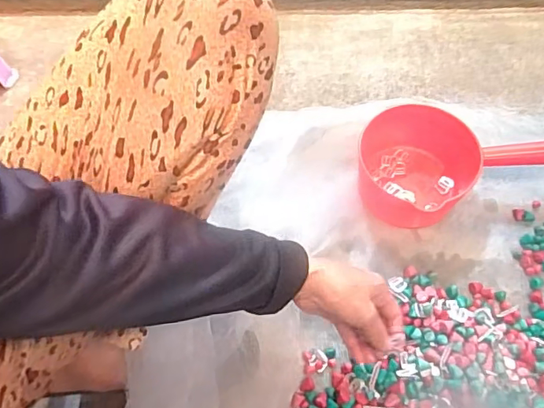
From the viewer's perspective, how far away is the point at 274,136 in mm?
696

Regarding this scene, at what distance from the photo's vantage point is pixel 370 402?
0.544 meters

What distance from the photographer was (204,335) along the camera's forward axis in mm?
466

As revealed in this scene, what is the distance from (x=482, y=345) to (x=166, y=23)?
45.8 cm

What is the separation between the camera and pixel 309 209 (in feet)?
2.131

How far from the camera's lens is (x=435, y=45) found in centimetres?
100.6

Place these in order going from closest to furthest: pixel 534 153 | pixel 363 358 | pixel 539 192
pixel 363 358 < pixel 534 153 < pixel 539 192

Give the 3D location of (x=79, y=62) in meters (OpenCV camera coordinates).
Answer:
(-0.135, -0.099, 0.366)

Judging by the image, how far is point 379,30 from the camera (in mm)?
1035

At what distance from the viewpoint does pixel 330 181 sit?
26.64 inches

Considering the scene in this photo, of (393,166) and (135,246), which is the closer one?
(135,246)

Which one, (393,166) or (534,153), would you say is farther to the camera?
(393,166)

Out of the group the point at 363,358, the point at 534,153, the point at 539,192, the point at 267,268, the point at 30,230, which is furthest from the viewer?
the point at 539,192

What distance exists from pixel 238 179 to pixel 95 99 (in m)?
0.306

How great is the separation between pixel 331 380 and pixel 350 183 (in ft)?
0.835

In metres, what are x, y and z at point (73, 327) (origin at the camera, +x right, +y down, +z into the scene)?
(-0.123, 0.077, 0.325)

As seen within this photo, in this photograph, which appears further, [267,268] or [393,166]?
[393,166]

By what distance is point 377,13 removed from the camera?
1.055m

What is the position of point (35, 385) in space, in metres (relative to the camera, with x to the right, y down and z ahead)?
(-0.192, 0.147, 0.426)

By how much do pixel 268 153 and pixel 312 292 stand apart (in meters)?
0.279

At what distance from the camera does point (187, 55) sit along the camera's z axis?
351mm

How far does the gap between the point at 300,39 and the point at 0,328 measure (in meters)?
0.860

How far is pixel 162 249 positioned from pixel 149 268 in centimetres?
1.5
